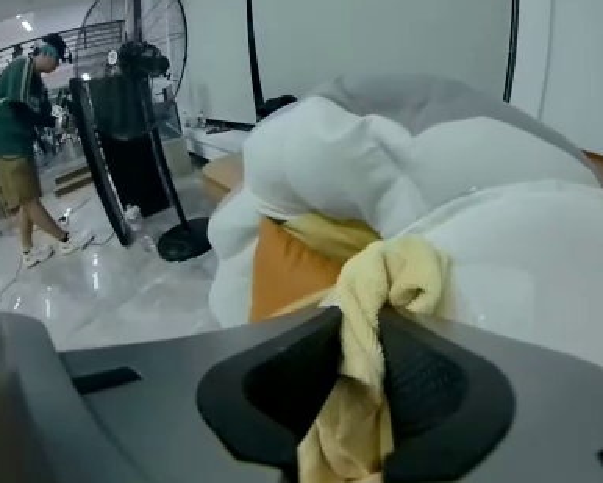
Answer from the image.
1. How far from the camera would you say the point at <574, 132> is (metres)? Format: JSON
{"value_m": 0.319}
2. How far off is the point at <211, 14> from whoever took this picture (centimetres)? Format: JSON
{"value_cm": 163.0}
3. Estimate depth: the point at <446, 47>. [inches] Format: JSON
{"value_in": 22.5}
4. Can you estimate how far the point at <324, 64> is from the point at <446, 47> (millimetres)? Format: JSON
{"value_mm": 683}
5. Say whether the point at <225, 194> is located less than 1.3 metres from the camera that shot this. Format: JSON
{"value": true}
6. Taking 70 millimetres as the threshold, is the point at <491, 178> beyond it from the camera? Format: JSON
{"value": true}
